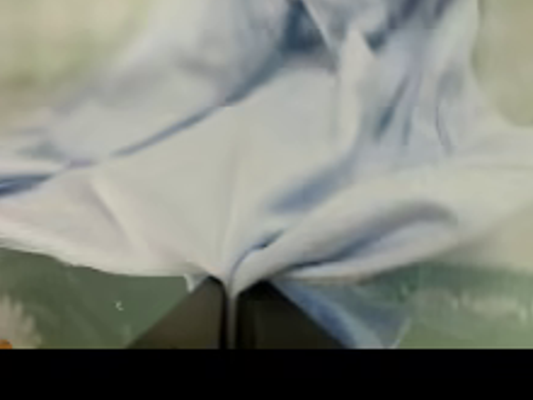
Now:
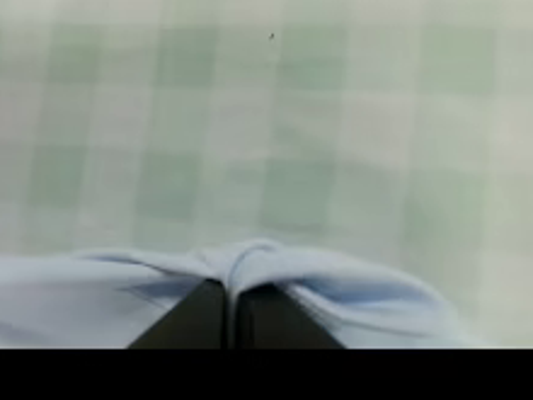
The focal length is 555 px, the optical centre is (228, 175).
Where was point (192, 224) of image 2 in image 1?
out of view
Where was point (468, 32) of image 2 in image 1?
out of view
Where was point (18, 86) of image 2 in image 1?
out of view
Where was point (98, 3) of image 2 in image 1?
out of view
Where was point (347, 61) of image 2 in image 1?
out of view
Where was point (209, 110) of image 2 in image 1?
out of view
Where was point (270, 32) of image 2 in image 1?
out of view
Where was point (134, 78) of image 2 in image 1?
out of view
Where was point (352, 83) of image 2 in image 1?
out of view
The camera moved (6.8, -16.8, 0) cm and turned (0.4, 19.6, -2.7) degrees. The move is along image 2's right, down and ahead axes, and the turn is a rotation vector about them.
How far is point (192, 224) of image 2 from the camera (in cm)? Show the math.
In image 1: out of view, so can't triangulate
Depth by eye ~ 31.6 cm
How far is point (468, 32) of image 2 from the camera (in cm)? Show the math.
In image 1: out of view, so can't triangulate
Depth by eye ~ 28.7 cm
